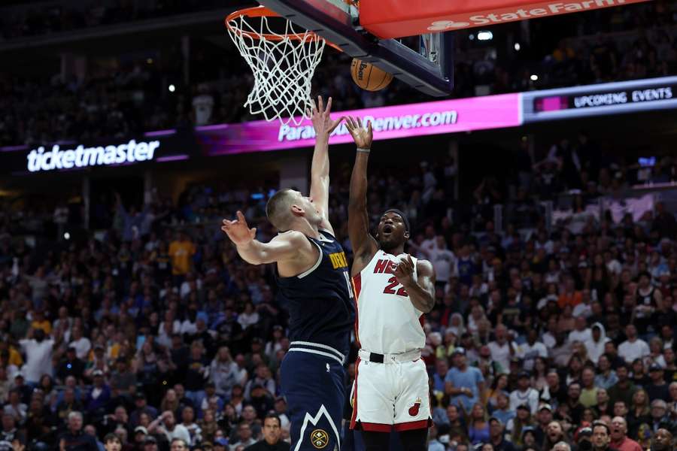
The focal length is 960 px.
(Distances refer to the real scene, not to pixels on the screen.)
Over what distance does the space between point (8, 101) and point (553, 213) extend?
622 inches

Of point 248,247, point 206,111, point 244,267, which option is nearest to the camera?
point 248,247

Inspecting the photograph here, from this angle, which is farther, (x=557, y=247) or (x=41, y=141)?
(x=41, y=141)

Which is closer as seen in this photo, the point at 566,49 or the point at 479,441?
the point at 479,441

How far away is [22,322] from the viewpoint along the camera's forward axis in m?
17.4

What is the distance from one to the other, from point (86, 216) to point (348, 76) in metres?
7.64

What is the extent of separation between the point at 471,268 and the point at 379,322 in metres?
9.51

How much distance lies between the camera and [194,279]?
17344mm

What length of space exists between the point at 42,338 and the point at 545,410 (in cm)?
929

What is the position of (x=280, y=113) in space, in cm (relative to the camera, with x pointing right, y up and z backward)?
(-43, 84, -712)

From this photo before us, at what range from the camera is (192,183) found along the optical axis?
24.6m

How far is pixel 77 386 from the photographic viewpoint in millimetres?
14633

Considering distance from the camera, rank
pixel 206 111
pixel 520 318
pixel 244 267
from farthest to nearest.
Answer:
pixel 206 111 → pixel 244 267 → pixel 520 318

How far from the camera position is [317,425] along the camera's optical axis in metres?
5.37

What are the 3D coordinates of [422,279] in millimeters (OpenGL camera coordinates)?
(510, -332, -5824)

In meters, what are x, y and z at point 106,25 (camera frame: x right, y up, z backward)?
(-6.16, 5.31, -25.42)

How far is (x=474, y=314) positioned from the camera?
13.3 meters

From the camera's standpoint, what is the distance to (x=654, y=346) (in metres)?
11.5

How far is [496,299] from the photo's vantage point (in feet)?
44.6

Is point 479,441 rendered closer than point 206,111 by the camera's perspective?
Yes

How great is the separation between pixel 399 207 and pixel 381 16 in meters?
12.7

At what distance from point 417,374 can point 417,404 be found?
18cm

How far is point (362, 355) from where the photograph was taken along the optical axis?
5945mm
